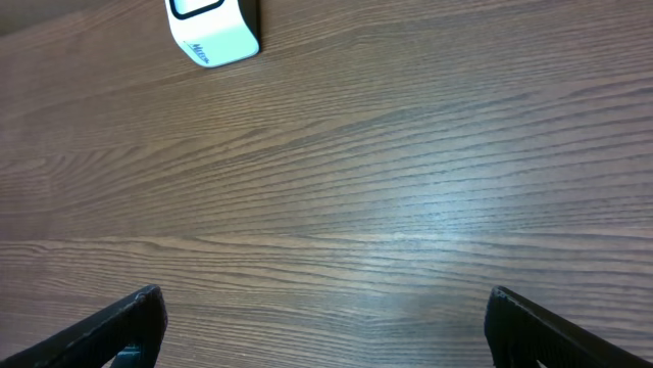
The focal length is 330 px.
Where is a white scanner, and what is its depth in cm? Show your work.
Pixel: (214, 25)
Edge pixels: (171, 33), (257, 33)
Size in pixels = 257 - 171 = 86 px
Physical size ≈ 9.5 cm
Depth = focal length · physical size / size in pixels = 330 · 9.5 / 86 = 36.5 cm
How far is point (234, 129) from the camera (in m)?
0.387
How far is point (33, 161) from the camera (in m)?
0.503
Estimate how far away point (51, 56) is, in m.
0.543
